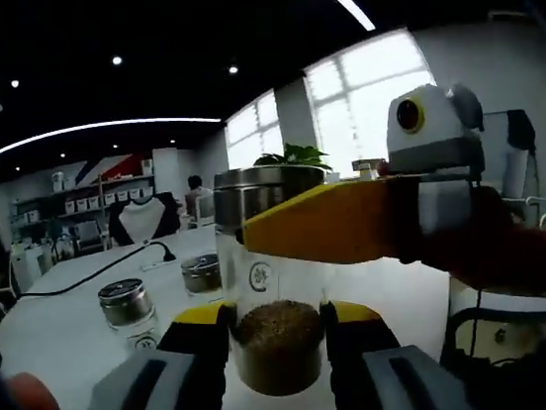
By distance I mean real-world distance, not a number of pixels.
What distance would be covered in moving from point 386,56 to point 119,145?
216.71 inches

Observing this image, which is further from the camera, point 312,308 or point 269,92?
point 269,92

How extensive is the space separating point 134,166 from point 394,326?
5.387m

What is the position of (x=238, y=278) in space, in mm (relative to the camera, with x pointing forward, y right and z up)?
(82, -14, -30)

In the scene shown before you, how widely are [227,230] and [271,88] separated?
11.773 ft

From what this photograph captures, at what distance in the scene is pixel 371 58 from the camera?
1.882m

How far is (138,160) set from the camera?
4.232 m

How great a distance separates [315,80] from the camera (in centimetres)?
256.4

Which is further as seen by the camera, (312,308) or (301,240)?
(312,308)

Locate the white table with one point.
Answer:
[74, 322]

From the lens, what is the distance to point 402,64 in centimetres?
162.8

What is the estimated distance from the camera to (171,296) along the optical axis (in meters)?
0.288

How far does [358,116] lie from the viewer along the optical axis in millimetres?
2230

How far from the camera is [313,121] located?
265.4 cm

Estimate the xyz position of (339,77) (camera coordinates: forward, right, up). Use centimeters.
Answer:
(227.6, 86.3, 168.7)

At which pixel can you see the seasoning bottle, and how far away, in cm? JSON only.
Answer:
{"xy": [274, 302], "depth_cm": 7.8}

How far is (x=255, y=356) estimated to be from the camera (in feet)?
0.256

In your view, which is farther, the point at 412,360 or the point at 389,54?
the point at 389,54

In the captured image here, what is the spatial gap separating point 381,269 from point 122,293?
318mm
